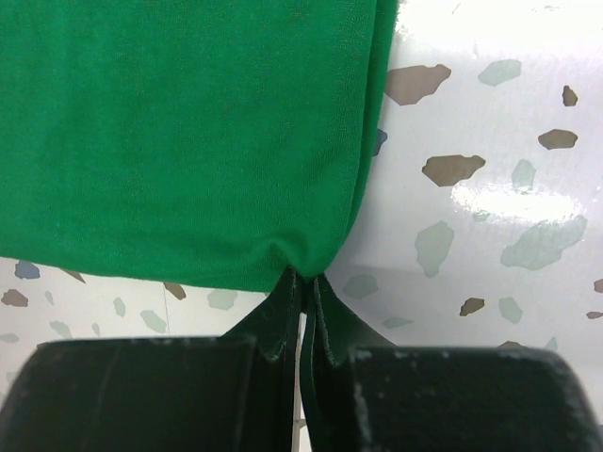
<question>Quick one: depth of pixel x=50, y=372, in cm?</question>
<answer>3.2</answer>
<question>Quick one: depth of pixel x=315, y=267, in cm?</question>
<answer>13.8</answer>
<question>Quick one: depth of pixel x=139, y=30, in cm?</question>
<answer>12.7</answer>
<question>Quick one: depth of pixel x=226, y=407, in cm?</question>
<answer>3.2</answer>
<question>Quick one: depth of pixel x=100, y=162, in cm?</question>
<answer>15.1</answer>
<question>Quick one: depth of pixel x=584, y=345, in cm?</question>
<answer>13.4</answer>
